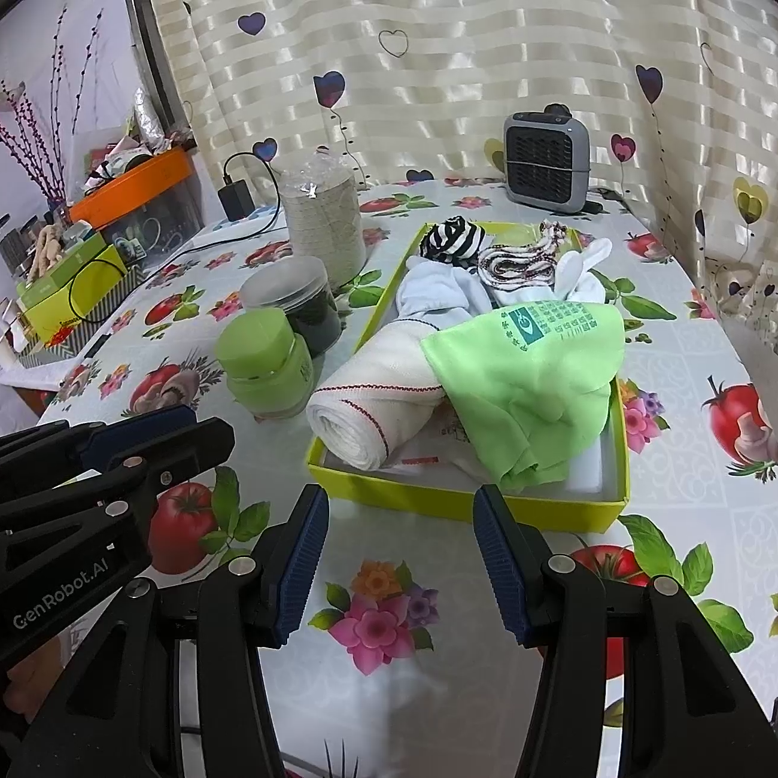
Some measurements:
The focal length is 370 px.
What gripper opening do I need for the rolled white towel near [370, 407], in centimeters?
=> 6.5cm or so.
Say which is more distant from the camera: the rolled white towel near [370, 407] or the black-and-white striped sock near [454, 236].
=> My answer is the black-and-white striped sock.
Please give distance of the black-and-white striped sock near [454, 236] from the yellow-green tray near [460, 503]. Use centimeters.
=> Estimated: 17.8cm.
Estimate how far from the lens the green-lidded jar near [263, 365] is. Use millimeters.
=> 207mm.
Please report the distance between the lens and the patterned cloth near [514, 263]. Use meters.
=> I'd say 0.215m.
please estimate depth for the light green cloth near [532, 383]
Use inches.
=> Around 6.2in.
